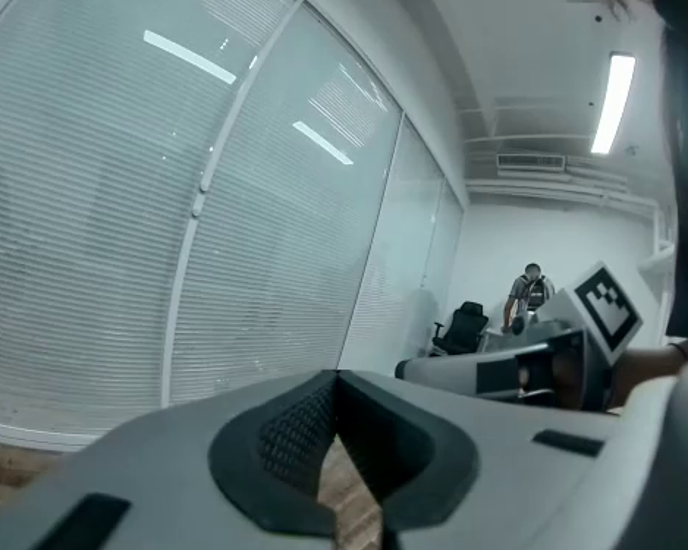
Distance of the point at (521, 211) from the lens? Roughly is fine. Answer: 316 cm
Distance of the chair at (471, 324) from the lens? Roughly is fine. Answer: 320 cm
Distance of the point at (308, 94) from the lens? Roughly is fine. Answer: 94 cm
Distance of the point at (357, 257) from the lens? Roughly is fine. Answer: 153 cm
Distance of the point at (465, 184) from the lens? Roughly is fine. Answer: 324 cm
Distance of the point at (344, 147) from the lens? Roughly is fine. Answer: 121 cm
